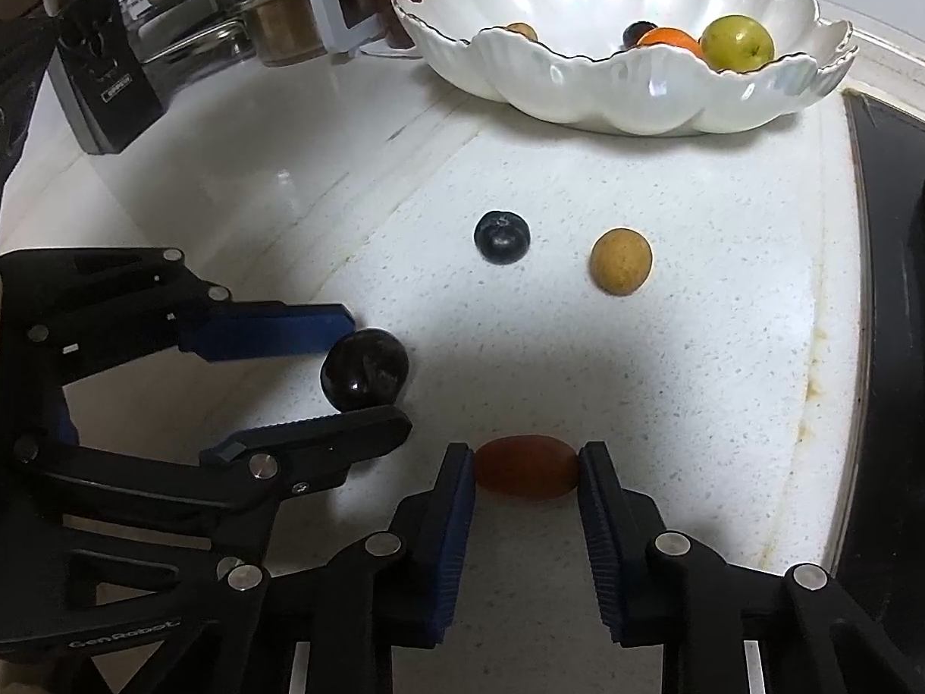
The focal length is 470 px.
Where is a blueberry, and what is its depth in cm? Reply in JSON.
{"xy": [503, 237], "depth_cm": 17.4}
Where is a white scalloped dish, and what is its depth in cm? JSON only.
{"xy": [571, 76], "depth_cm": 17.0}
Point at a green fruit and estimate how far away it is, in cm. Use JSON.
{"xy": [735, 42], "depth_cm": 21.8}
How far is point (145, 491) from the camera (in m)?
0.069
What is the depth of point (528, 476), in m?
0.120
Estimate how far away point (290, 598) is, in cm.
6.4
